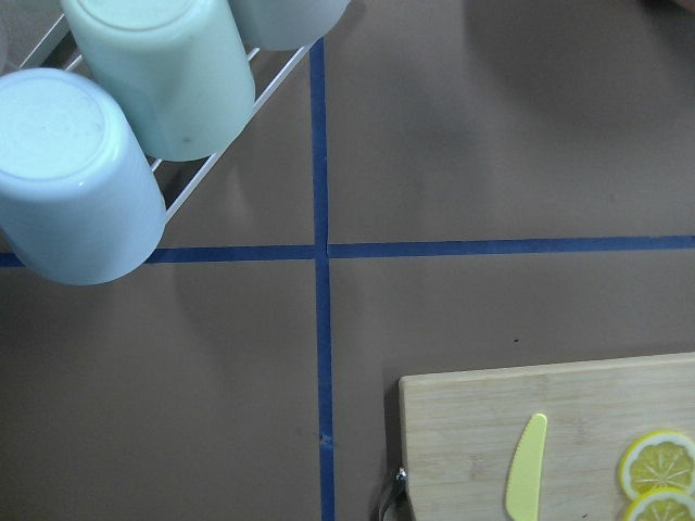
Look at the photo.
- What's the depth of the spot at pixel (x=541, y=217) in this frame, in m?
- 0.354 metres
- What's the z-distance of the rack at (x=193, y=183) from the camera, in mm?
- 337 millimetres
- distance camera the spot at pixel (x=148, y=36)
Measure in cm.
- 18.2 centimetres
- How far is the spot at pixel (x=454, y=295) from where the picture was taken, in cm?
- 35.5 centimetres
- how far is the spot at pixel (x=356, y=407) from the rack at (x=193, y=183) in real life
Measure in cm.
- 19.0 centimetres
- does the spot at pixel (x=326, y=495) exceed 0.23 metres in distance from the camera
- Yes
